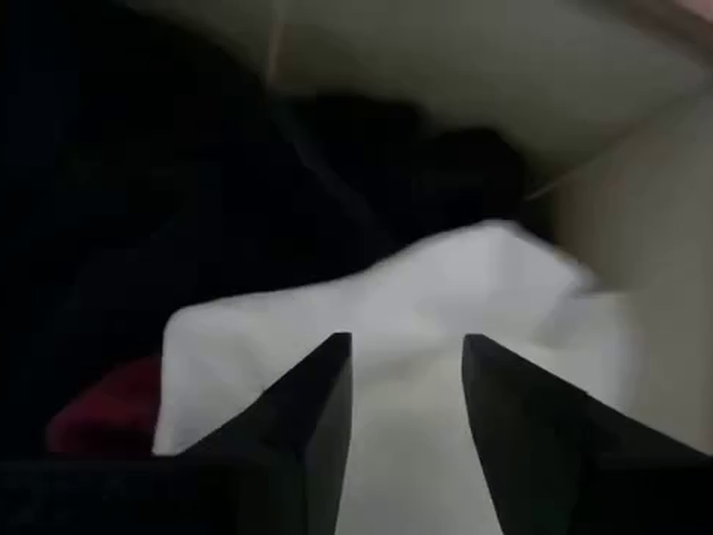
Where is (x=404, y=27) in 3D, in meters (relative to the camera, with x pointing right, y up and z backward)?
(0.016, 0.079, -0.157)

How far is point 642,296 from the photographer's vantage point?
14.9cm

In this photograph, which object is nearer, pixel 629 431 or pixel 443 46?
pixel 629 431

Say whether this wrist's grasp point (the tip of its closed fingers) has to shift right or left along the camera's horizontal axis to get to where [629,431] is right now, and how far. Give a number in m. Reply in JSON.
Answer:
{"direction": "right", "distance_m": 0.023}

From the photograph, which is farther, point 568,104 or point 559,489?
point 568,104

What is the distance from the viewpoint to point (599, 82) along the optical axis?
0.521ft

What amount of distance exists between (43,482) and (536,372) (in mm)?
72

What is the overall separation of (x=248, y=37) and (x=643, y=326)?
0.538ft

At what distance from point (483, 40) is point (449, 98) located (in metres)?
0.025

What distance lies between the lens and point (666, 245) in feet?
0.482

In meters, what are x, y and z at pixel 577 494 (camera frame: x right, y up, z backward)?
(0.028, -0.029, -0.060)

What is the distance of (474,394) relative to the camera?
3.80 inches

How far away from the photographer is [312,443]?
0.063 metres

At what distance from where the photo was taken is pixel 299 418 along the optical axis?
0.220ft

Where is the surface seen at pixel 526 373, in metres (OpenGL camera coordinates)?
(0.029, -0.018, -0.081)

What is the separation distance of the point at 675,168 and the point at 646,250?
0.090 ft

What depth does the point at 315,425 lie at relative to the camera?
0.065 m

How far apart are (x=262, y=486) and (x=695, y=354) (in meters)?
0.137

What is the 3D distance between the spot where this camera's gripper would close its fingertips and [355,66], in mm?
114

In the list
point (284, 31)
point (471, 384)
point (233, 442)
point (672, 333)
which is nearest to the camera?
point (233, 442)

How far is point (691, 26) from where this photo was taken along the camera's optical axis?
0.464 ft

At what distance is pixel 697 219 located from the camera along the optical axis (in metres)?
0.141

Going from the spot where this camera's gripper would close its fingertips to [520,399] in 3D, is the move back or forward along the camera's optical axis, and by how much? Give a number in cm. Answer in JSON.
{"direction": "back", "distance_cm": 3.4}

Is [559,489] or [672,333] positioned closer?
[559,489]

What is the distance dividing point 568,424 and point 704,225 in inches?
4.31

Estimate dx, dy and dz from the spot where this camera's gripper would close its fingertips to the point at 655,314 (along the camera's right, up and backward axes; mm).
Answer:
(79, 6, -35)

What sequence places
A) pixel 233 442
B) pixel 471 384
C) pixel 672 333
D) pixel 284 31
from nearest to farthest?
pixel 233 442, pixel 471 384, pixel 672 333, pixel 284 31
